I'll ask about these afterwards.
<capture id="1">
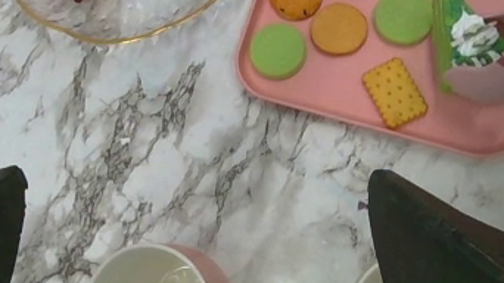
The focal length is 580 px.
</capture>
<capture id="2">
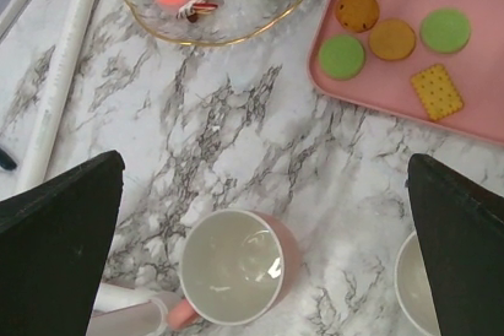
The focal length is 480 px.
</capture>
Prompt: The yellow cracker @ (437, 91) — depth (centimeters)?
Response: 43.7 cm

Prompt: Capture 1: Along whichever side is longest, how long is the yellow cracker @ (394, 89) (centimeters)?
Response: 4.7 cm

